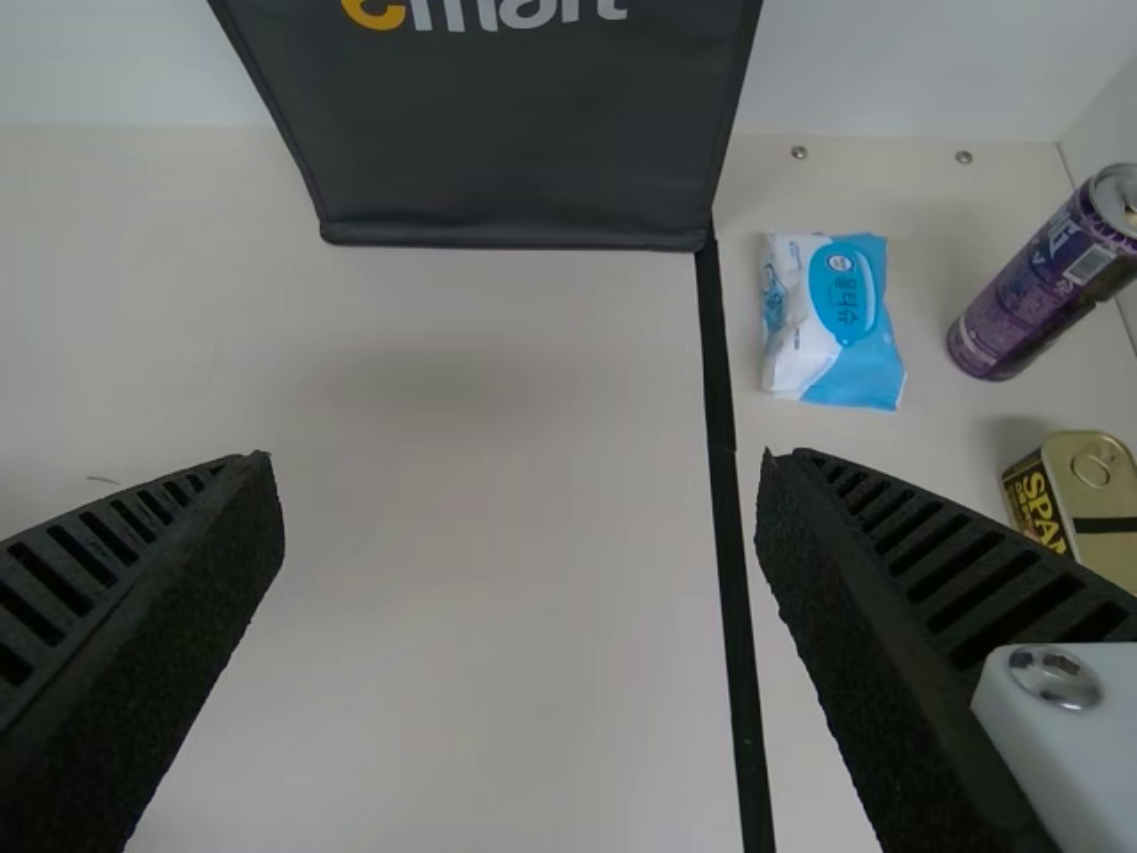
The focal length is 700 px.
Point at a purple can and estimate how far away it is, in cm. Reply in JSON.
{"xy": [1075, 265], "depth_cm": 38.9}
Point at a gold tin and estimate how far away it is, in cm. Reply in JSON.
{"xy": [1072, 493], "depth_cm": 41.4}
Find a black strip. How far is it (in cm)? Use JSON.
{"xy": [755, 809], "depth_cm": 38.2}
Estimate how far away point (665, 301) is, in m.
0.519
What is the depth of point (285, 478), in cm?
45.6
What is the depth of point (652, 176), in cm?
47.6
